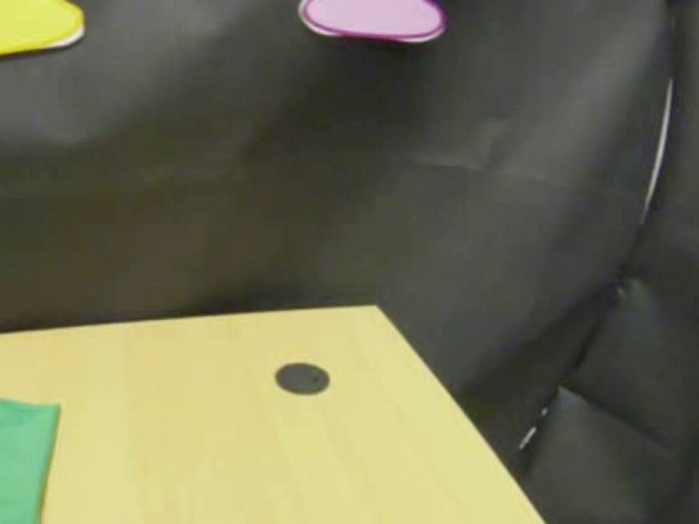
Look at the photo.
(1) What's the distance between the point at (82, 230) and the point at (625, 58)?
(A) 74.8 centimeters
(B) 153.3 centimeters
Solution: A
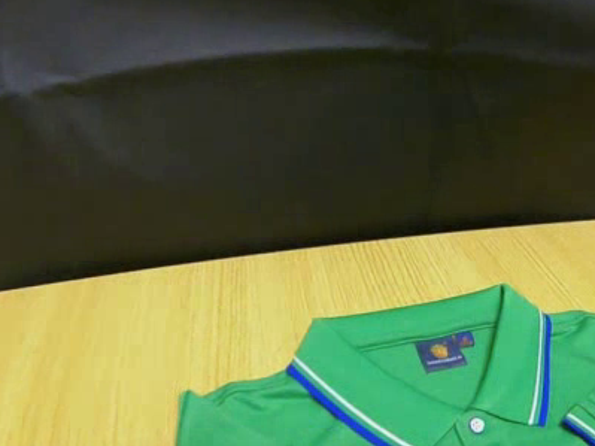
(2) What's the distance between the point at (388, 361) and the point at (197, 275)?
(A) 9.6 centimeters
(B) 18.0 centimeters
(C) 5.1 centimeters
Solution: B
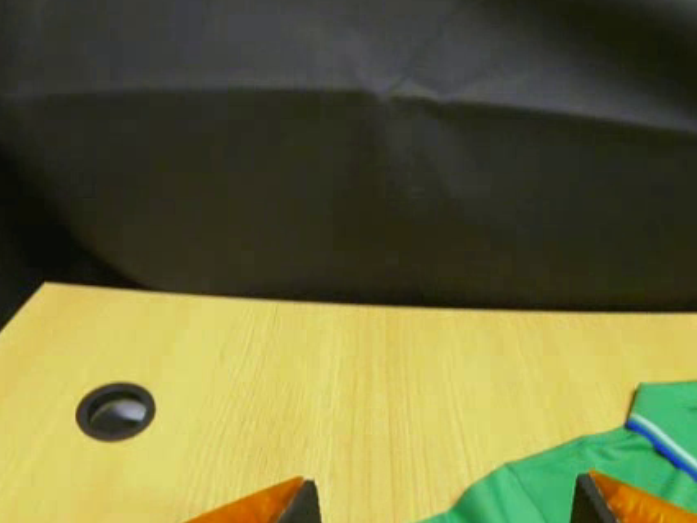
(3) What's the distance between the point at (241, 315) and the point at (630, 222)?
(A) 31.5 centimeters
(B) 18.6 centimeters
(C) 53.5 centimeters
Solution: A
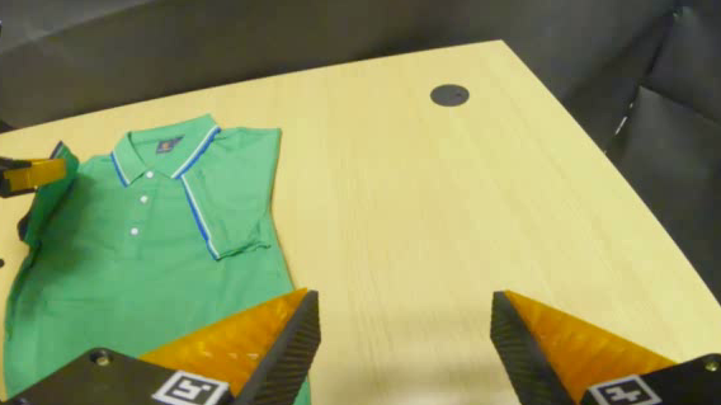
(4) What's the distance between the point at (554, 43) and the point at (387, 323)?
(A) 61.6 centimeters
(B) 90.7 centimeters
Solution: A
